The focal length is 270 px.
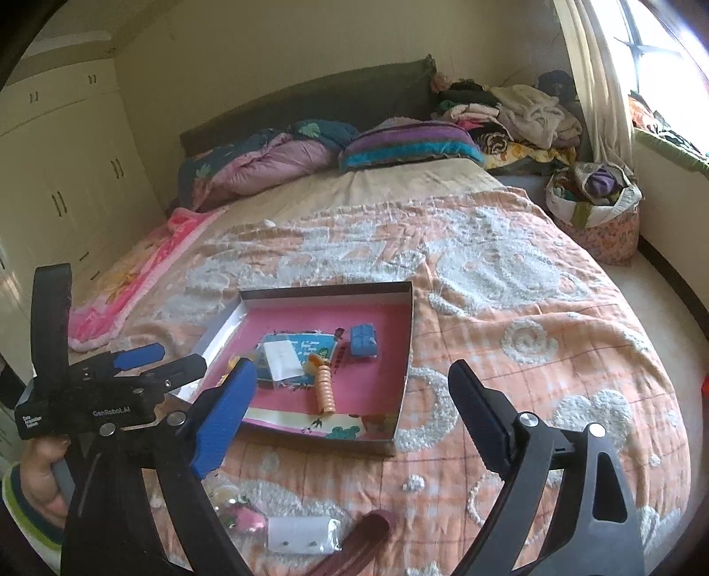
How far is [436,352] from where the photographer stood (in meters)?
0.301

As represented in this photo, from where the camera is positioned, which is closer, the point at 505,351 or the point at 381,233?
the point at 505,351

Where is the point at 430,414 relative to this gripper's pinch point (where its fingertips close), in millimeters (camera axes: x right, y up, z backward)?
(76, -86, -113)

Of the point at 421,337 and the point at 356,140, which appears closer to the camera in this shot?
the point at 421,337

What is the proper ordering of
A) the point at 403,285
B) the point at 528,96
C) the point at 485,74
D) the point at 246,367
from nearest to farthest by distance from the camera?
the point at 246,367 → the point at 403,285 → the point at 528,96 → the point at 485,74

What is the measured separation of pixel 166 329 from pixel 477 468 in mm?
552

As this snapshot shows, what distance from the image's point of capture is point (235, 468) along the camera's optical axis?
0.231m

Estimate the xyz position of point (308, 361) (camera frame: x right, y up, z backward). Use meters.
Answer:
(-0.052, -0.085, -0.315)

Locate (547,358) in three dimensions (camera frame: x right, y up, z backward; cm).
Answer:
(22.7, -7.9, -25.1)

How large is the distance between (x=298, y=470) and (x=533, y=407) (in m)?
0.245

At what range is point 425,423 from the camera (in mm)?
237

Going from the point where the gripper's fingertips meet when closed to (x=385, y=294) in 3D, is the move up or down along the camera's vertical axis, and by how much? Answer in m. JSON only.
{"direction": "up", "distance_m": 0.031}

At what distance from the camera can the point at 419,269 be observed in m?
0.440

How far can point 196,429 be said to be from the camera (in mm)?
71

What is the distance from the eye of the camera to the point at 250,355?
0.358 meters

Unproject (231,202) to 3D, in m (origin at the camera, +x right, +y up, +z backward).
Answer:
(-0.635, 0.466, -1.287)

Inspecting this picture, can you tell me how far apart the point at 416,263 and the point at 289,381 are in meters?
0.281

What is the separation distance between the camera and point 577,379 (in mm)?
215

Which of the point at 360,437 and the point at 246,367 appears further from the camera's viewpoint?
the point at 360,437

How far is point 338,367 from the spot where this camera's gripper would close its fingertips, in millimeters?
198

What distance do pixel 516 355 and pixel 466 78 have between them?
6.945 ft

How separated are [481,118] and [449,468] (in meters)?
1.605

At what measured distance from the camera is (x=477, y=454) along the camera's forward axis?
0.642 feet

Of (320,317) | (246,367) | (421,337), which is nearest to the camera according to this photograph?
(246,367)

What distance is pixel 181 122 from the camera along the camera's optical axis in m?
1.813

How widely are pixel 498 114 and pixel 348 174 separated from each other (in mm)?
1014

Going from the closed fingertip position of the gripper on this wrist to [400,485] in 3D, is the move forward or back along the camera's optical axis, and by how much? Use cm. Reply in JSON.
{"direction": "forward", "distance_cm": 6.6}
